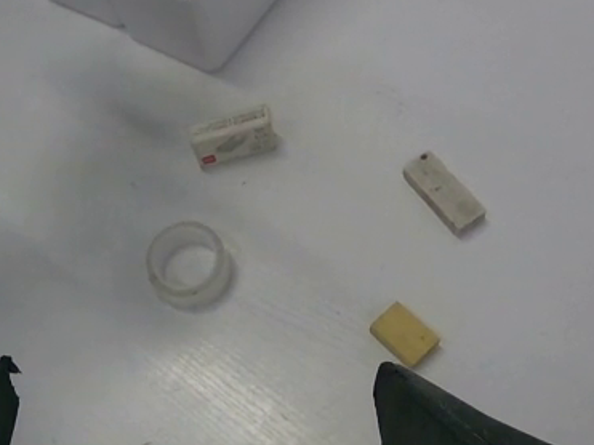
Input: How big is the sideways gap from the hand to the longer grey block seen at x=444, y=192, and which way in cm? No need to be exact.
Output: Right 14 cm
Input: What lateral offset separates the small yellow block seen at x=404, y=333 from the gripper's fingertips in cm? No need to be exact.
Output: Right 11 cm
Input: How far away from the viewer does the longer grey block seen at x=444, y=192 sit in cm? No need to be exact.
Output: ~37 cm
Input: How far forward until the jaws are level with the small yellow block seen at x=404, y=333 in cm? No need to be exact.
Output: ~13 cm
